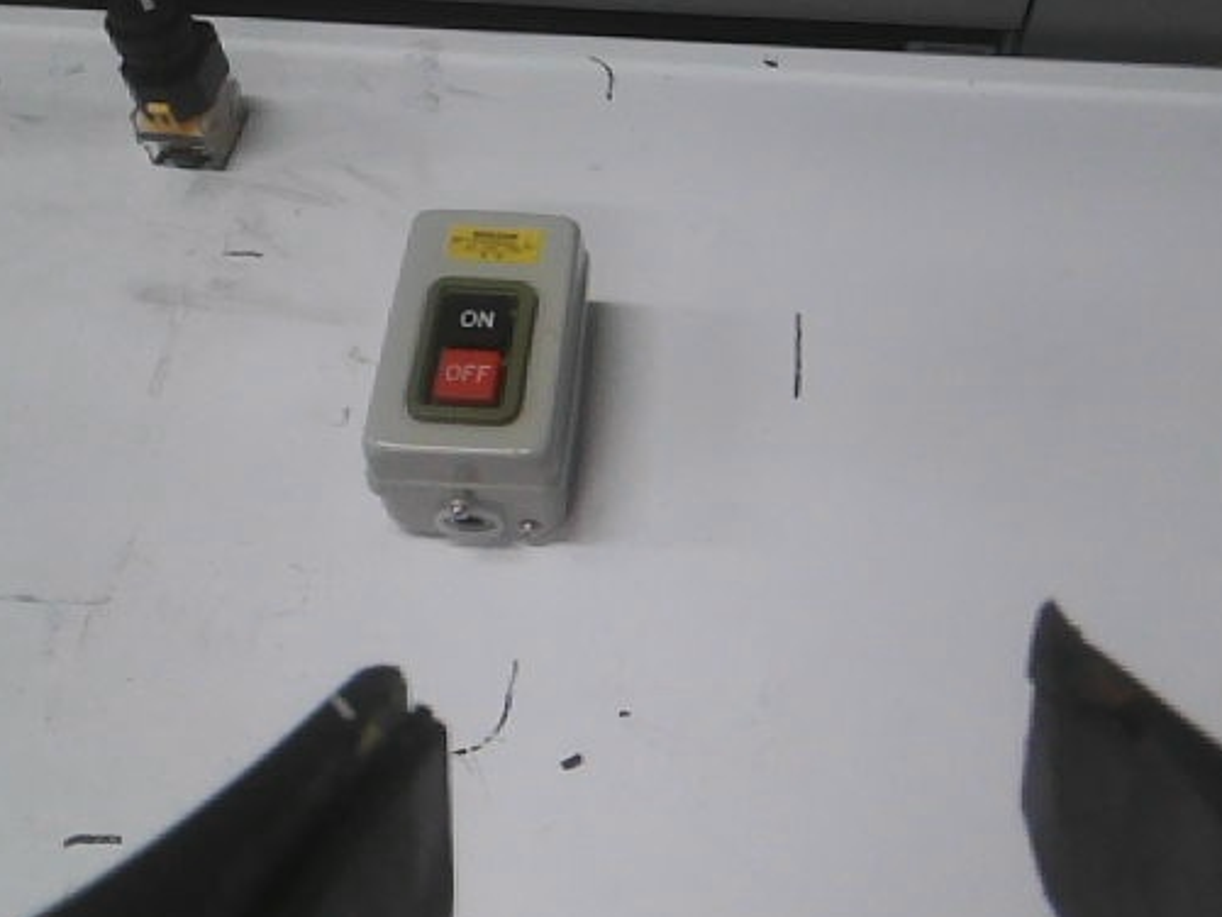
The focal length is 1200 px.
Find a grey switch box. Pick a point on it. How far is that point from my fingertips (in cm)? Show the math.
Where the fingertips would meet: at (736, 744), depth ≈ 11.7 cm
Grey switch box: at (476, 396), depth ≈ 34.8 cm
Forward = object depth - fingertip depth = 34.8 - 11.7 = 23.1 cm
Right of the fingertips ≈ -6.9 cm
Down from the fingertips ≈ -3.7 cm
Distance = √(forward² + right² + down²) = √(23.1² + (-6.9)² + (-3.7)²) = 24.4 cm
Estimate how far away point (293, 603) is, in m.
0.368
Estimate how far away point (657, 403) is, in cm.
41.3
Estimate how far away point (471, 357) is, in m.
0.355
